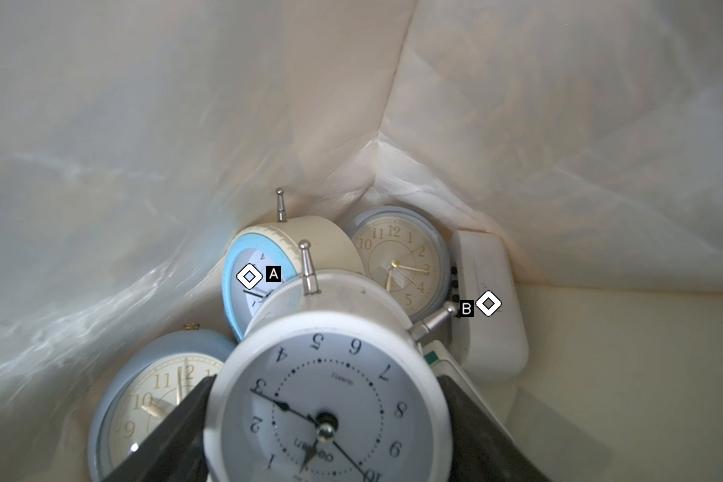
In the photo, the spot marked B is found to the right of the gripper.
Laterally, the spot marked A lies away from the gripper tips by 48 mm to the left.
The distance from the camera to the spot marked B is 166 mm.
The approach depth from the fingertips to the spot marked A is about 74 mm.
